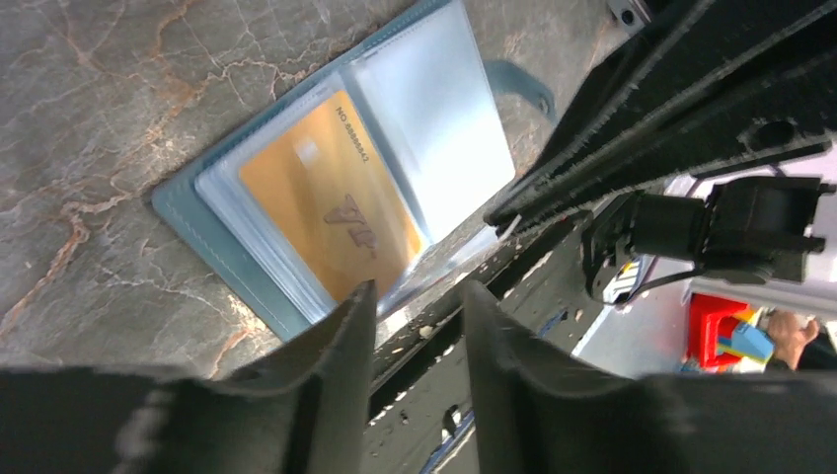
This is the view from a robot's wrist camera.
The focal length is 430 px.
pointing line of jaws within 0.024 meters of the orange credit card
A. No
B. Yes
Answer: A. No
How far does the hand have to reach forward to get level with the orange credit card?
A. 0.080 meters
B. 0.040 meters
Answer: B. 0.040 meters
